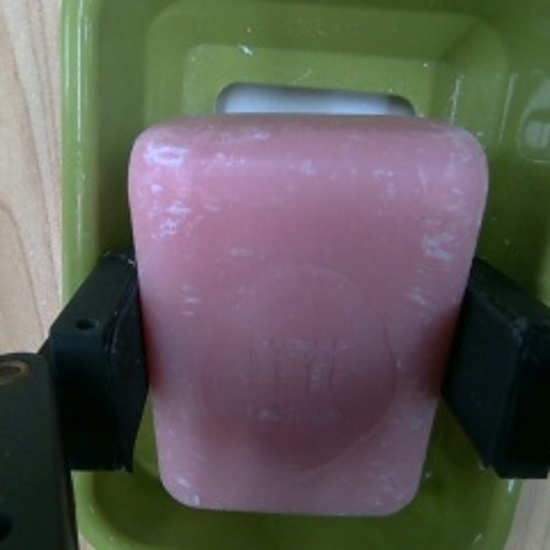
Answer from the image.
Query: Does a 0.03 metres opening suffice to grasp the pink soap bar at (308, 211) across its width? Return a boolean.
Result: False
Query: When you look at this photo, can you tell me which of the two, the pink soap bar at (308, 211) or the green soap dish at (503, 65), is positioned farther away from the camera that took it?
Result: That would be the green soap dish.
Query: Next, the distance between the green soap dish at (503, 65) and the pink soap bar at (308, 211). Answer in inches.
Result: The distance is about 2.5 inches.
